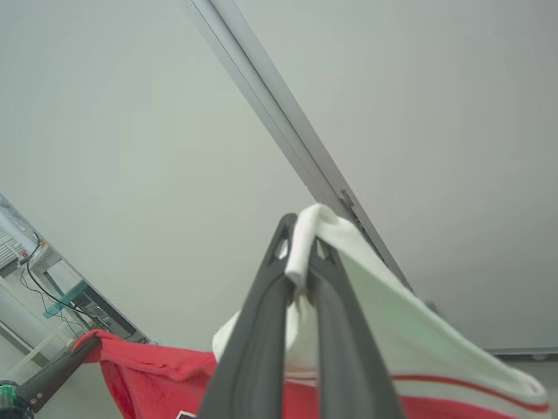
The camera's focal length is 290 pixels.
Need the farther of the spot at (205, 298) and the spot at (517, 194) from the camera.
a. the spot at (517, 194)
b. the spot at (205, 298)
b. the spot at (205, 298)
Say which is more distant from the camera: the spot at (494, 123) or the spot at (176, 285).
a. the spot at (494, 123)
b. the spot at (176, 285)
b. the spot at (176, 285)
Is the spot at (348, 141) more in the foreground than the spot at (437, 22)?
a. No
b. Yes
a. No
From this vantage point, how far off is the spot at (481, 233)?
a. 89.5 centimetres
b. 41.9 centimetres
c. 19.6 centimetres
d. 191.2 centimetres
b. 41.9 centimetres
